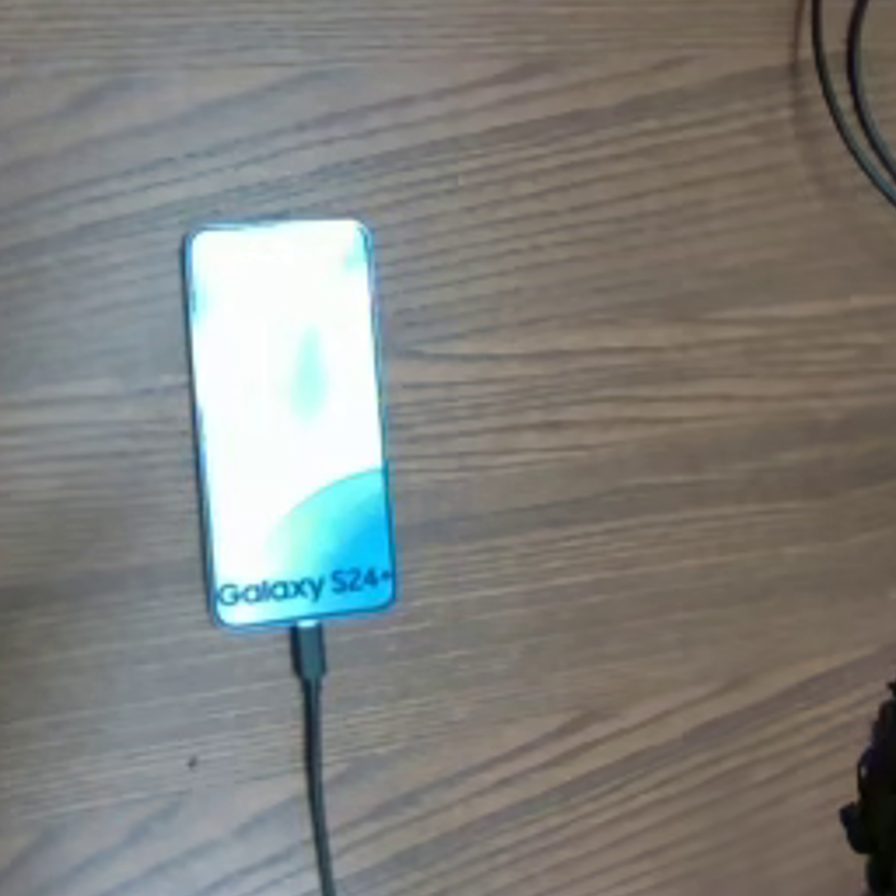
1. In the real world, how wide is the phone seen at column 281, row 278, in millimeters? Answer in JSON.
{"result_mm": 73}
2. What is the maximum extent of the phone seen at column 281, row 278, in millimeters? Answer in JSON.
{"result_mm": 159}
